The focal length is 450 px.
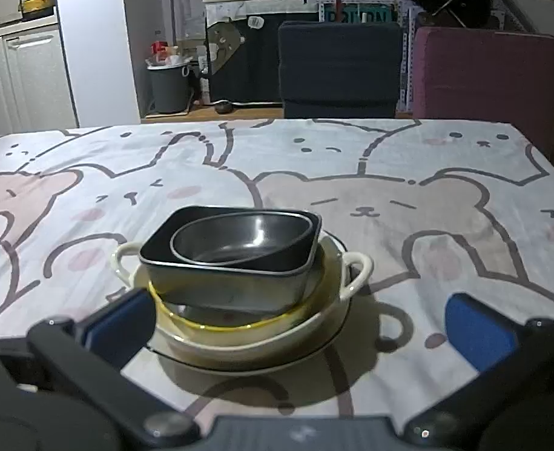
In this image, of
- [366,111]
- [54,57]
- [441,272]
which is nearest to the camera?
[441,272]

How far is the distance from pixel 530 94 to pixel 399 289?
2018 mm

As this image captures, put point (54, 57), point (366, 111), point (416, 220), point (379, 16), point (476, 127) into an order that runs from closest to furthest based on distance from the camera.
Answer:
point (416, 220) < point (476, 127) < point (366, 111) < point (379, 16) < point (54, 57)

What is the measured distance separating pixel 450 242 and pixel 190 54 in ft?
7.574

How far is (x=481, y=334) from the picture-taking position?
0.103 m

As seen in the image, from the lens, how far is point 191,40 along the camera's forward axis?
255.0 centimetres

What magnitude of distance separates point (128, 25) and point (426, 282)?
7.555 ft

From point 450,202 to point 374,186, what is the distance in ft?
0.358

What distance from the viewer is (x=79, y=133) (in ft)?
2.894

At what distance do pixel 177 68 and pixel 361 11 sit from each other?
1.048 m

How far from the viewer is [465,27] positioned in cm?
194.0

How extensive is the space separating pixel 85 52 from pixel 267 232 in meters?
2.382

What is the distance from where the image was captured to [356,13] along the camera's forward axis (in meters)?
2.053

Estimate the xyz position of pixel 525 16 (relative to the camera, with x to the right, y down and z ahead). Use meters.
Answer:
(1.276, -1.060, 1.878)

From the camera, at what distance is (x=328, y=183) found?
628 mm

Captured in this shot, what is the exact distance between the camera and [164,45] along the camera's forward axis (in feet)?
7.858

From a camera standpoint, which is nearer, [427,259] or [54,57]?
[427,259]

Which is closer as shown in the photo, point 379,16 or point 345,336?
point 345,336

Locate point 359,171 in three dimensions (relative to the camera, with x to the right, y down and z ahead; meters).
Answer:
(0.121, -0.078, 0.650)

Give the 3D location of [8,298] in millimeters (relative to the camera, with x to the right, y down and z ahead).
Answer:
(-310, 89, 452)

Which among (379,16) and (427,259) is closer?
(427,259)

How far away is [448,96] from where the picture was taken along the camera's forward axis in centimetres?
192.8

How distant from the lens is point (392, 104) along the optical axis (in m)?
1.392
